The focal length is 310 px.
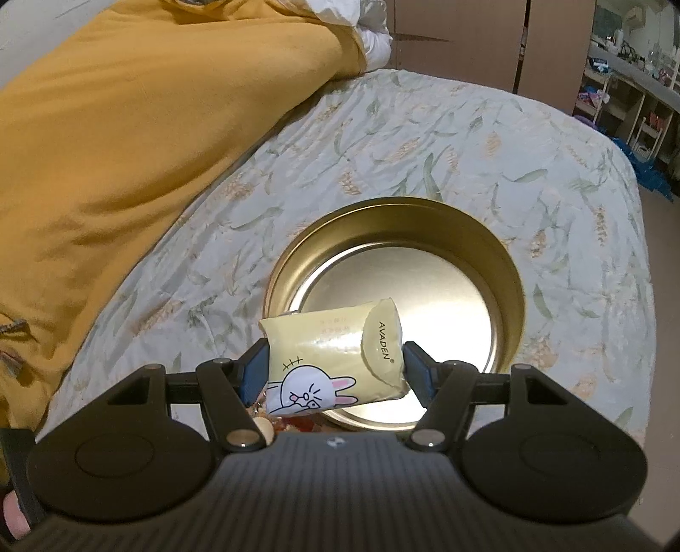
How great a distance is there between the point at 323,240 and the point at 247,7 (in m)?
0.664

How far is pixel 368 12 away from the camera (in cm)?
65.8

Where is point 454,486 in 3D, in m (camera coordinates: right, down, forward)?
(0.020, 0.036, 0.041)

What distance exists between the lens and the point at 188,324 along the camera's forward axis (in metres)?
0.391

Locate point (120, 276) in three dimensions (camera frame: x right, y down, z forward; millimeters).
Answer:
(-346, 10, 426)

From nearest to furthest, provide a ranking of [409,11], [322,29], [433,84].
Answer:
1. [322,29]
2. [433,84]
3. [409,11]

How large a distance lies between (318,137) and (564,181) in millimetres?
487

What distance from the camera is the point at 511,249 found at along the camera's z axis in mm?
395

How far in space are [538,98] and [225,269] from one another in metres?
2.014

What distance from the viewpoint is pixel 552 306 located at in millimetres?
339

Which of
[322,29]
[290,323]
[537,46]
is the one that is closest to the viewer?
[290,323]

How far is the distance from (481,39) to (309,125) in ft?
5.171

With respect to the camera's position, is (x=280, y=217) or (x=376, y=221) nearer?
(x=376, y=221)

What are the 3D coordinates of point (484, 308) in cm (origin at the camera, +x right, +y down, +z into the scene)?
(18.3, 4.7, 35.9)

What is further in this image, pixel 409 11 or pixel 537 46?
pixel 409 11

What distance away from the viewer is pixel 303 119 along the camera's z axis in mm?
644

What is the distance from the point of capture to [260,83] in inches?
20.02

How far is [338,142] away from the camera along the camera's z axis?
0.579 m

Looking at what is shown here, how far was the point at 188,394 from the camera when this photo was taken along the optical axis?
0.083 meters

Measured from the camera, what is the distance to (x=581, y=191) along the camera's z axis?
0.442 m

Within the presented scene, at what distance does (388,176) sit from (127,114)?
461 mm

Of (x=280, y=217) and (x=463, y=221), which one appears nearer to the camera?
(x=463, y=221)

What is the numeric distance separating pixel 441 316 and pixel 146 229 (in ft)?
1.530
